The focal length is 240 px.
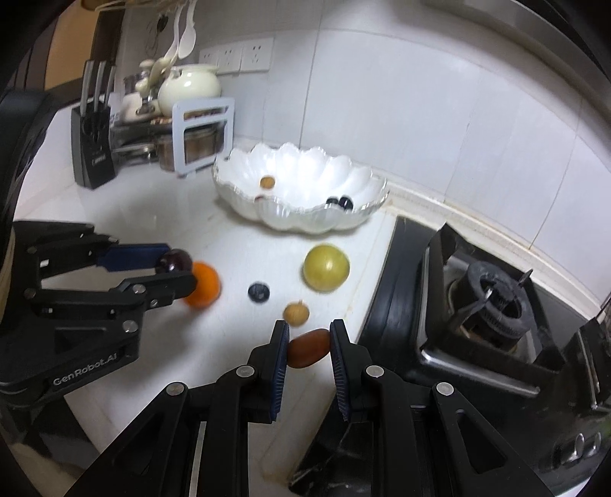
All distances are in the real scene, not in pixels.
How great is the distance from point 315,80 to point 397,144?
0.22 meters

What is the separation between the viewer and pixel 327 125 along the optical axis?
0.44m

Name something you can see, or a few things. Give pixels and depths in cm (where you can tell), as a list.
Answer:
- brown date (308, 348): 11.1 cm
- knife block (94, 153)

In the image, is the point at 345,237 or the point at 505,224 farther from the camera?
the point at 505,224

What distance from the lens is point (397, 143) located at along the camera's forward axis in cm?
40.2

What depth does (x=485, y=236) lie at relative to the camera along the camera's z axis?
0.40 metres

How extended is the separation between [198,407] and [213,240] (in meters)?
0.26

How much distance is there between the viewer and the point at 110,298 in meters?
0.08

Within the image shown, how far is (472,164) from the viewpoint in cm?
34.9

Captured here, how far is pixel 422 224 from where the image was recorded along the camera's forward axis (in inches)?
15.99

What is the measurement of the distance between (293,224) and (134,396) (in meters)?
0.25

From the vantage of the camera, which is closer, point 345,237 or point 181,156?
point 345,237

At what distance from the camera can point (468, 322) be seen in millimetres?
210

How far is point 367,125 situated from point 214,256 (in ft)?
1.25

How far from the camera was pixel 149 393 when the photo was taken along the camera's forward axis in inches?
5.26

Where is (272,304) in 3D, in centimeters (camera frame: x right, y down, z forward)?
(-3.6, 4.2, 22.9)

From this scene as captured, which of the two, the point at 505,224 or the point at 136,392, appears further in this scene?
the point at 505,224

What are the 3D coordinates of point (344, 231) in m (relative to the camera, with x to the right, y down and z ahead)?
(0.053, -0.047, 0.351)
